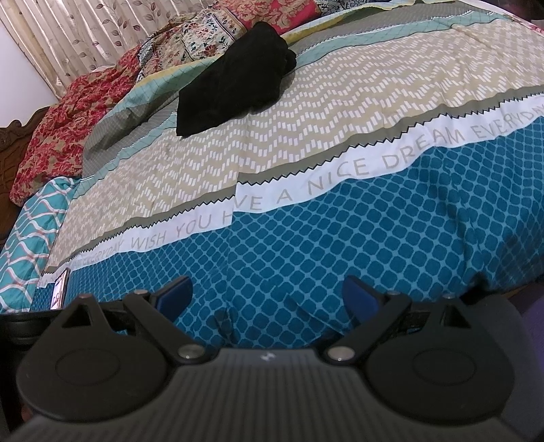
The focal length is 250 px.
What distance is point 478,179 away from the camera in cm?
15.2

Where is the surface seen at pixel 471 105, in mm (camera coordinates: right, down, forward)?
(226, -126, 192)

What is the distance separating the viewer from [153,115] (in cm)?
70.7

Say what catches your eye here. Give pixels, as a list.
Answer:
- curtain (85, 30)

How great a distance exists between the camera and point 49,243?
0.567 m

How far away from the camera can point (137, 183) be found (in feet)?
1.366

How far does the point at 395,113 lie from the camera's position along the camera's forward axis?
239mm

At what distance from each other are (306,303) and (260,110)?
328 millimetres

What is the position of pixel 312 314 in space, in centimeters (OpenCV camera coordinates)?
(3.1, 6.6, 16.5)

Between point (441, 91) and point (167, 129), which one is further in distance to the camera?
point (167, 129)

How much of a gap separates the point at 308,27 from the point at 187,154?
1.544 ft

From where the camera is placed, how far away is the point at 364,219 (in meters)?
0.188

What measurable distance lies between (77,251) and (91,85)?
3.101 feet

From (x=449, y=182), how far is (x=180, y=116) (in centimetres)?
45.6

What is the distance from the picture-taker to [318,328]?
0.529 feet

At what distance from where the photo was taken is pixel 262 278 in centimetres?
19.7

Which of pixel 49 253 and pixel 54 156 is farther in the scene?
pixel 54 156

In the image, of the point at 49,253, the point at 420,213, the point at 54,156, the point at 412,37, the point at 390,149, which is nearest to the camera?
the point at 420,213
